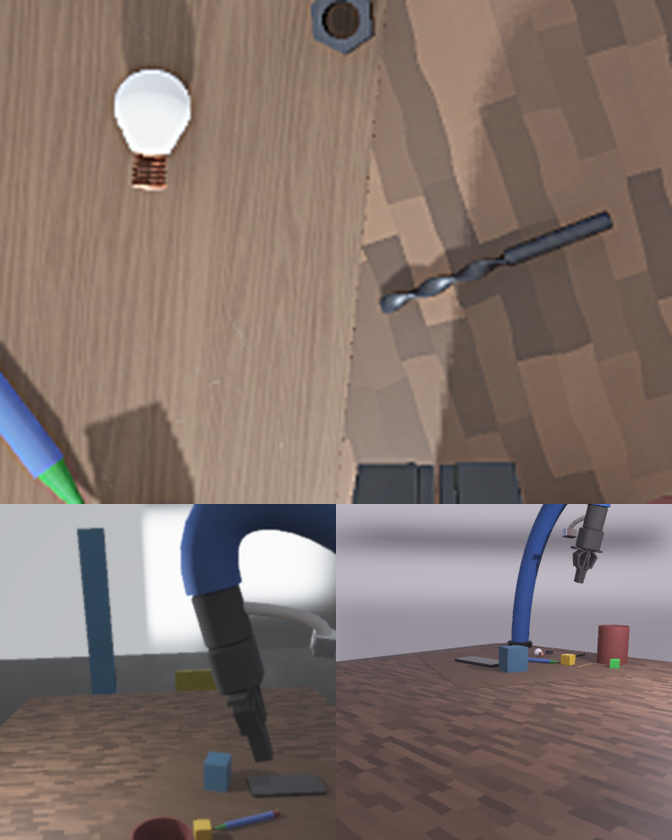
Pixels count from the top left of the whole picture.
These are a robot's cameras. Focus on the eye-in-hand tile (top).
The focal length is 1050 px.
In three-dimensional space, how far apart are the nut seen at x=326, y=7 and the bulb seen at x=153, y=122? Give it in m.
Around 0.067 m

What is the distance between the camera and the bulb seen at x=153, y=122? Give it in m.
Around 0.344 m

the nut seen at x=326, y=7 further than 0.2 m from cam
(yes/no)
Yes

